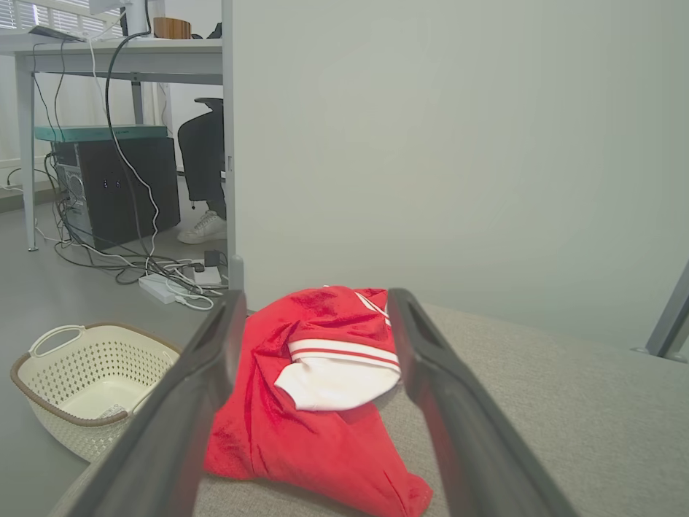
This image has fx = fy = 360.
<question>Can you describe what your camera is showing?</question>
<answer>A crumpled red garment with white striped trim lies on a grey surface between my gripper fingers, with a cream basket to the left and a desk, a computer tower and tangled cables behind it.</answer>
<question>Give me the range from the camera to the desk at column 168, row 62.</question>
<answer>About 94.6 cm</answer>
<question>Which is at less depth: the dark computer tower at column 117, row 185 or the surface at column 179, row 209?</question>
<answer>The dark computer tower at column 117, row 185</answer>
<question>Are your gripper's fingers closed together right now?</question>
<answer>No, the two fingers are apart.</answer>
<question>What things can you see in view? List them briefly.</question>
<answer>Red and white garment, plastic basket, desk, computer tower, cables, power strip, shoe, grey partition.</answer>
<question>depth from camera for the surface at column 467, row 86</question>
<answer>About 69.4 cm</answer>
